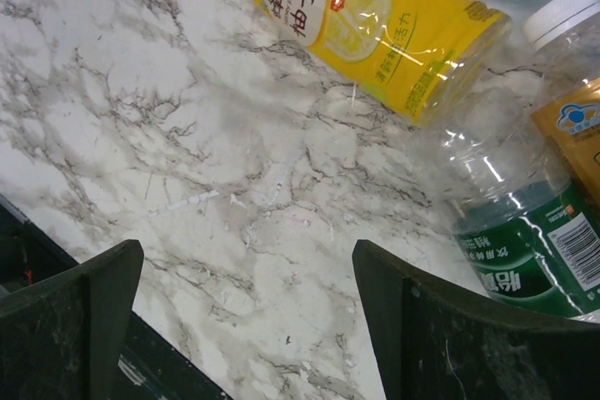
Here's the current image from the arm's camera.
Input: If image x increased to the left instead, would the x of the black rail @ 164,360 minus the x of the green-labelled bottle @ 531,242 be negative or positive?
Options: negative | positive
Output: positive
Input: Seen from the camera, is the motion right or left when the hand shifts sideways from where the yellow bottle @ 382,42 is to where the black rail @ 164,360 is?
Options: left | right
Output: left
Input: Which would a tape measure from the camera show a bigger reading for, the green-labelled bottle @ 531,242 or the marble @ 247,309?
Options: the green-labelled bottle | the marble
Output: the marble
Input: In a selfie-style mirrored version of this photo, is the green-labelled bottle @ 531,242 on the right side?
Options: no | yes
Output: no
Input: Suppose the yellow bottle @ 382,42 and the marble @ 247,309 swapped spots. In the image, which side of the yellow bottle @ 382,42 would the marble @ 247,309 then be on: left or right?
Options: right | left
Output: right
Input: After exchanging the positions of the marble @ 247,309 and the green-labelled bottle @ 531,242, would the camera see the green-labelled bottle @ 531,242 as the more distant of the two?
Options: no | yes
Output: yes
